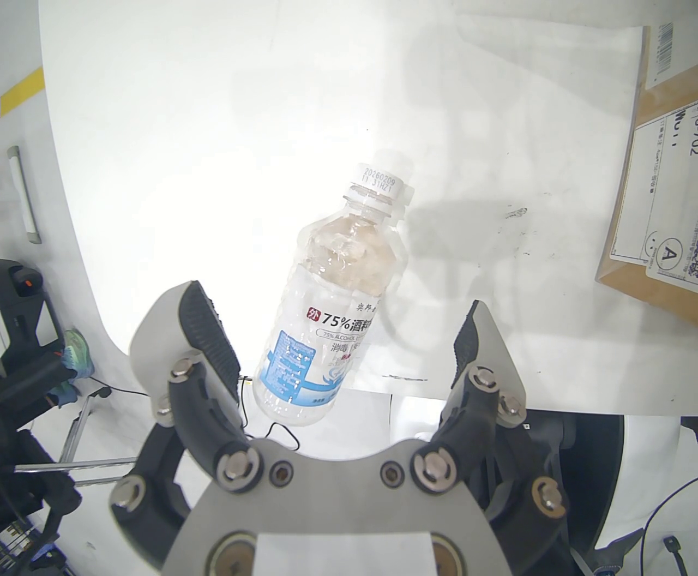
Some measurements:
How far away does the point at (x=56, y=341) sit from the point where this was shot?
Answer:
roughly 1341mm
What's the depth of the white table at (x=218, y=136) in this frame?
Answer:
roughly 204mm
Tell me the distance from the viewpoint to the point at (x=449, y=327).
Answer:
roughly 208mm
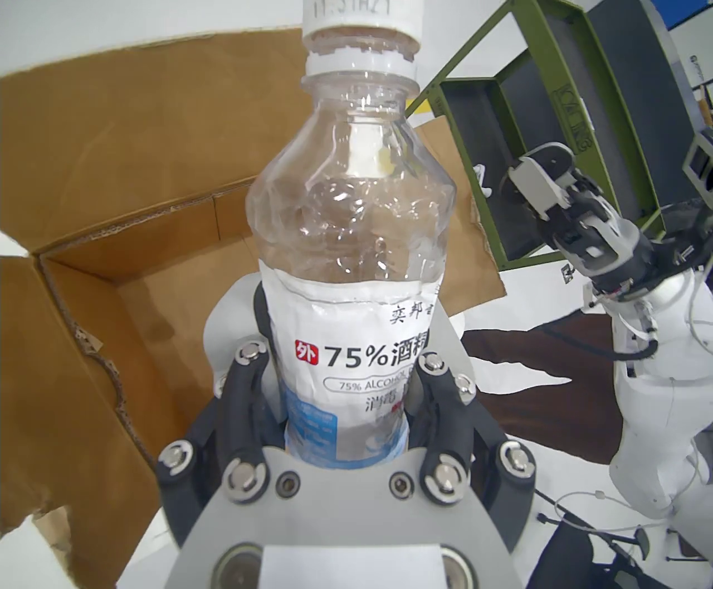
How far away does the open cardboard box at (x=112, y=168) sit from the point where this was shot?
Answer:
roughly 186mm
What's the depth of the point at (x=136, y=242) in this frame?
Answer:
roughly 263mm
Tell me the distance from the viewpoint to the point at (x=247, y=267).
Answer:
roughly 411mm
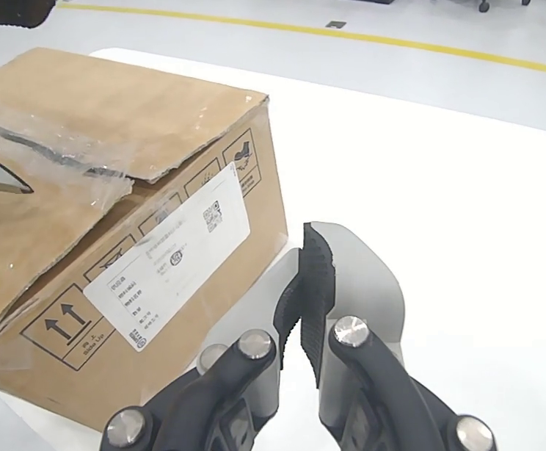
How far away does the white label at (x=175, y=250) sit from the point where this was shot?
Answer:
roughly 242mm
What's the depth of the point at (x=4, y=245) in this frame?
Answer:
roughly 194mm
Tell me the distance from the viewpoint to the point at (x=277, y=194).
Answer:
roughly 329mm
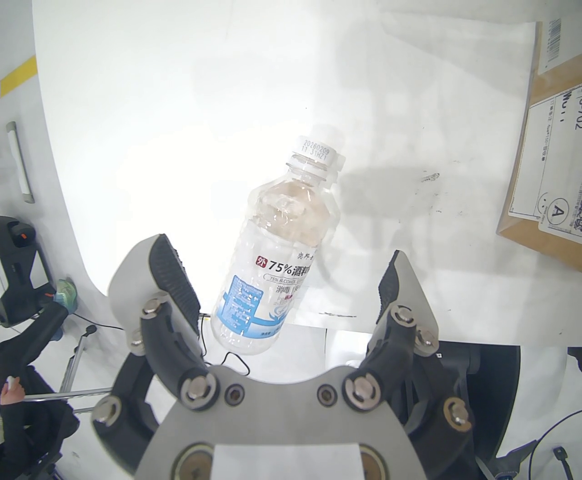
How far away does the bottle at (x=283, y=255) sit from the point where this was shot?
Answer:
roughly 152mm
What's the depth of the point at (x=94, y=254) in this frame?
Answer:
roughly 291mm
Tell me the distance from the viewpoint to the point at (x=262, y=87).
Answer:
roughly 184mm
